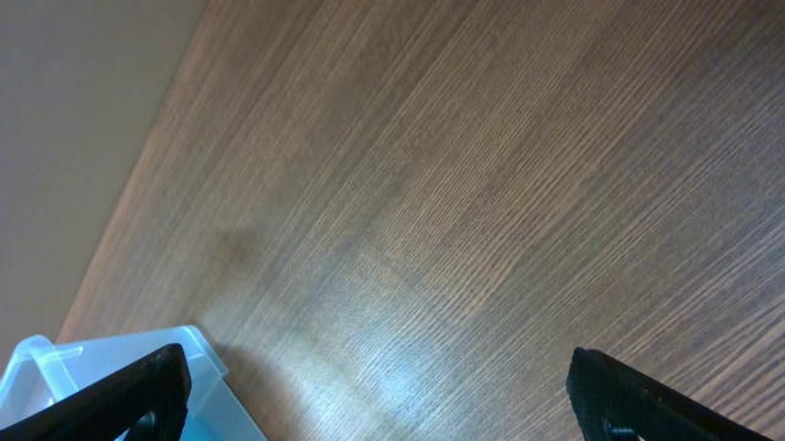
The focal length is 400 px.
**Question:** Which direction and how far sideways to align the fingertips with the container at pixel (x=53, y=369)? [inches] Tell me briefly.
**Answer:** Should be 9.6 inches to the left.

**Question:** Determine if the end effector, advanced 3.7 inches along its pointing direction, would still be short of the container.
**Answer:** Yes

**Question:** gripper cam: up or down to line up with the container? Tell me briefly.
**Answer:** It's down.

